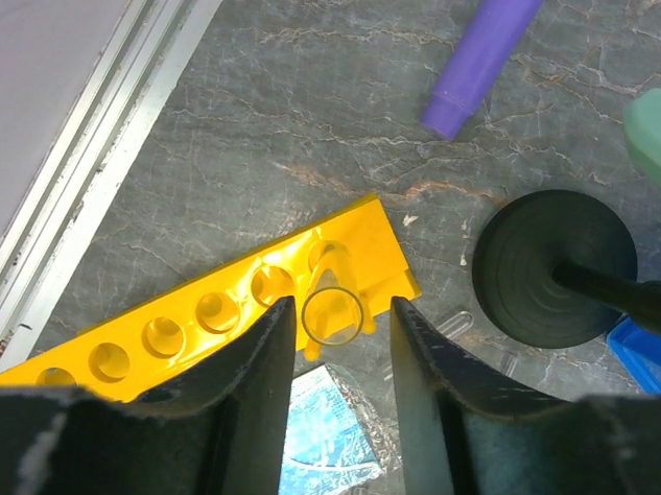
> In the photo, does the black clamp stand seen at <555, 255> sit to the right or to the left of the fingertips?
right
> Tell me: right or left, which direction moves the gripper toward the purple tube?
right
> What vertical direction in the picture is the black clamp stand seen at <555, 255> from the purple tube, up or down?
down
